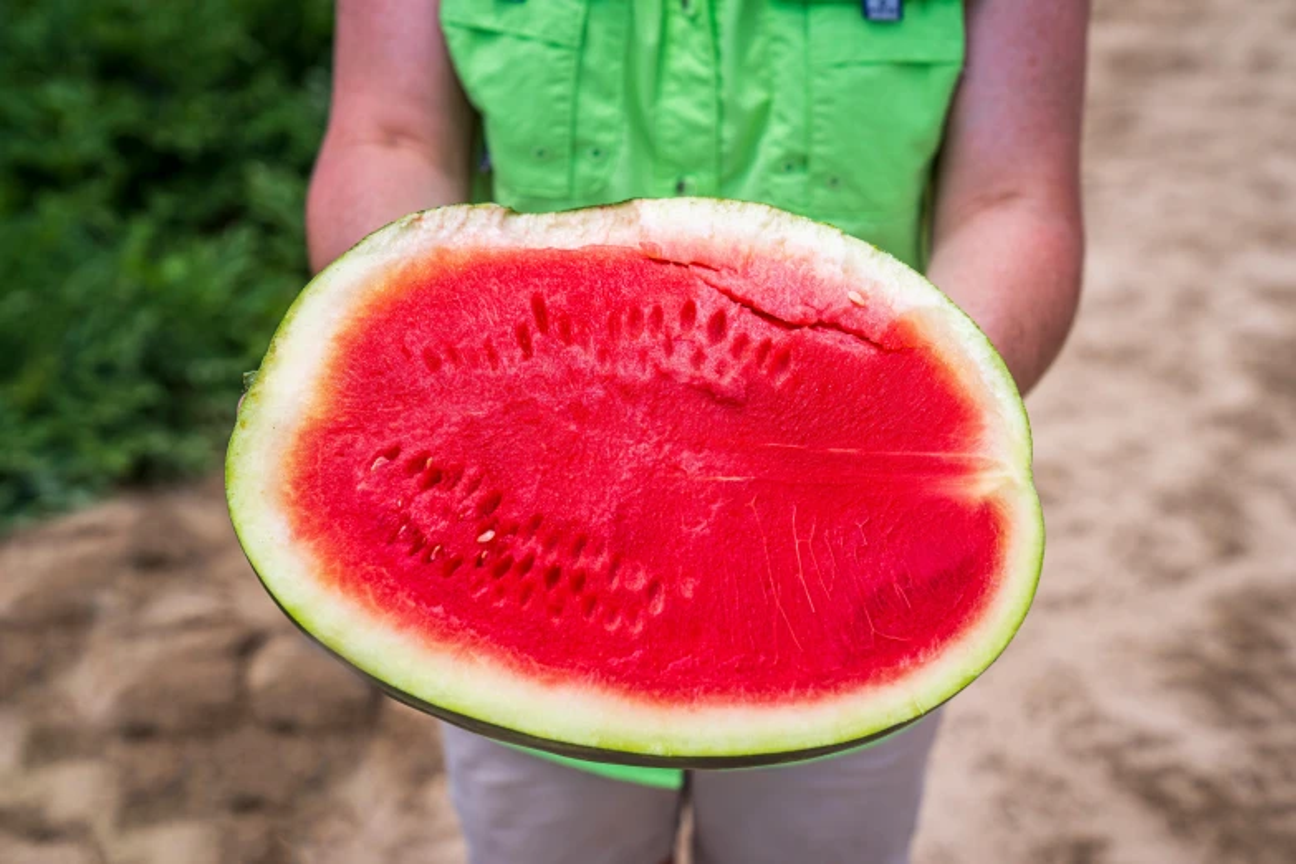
In this photo, of pixel (942, 19) and the watermelon half, the more distant one is pixel (942, 19).
Pixel (652, 669) is at a depth of 69.6 cm.
Pixel (1028, 159) and the watermelon half at (638, 484) sit about 27.9 cm from each other.
From the viewpoint of this photo, pixel (1028, 159) is 83.9 cm away.
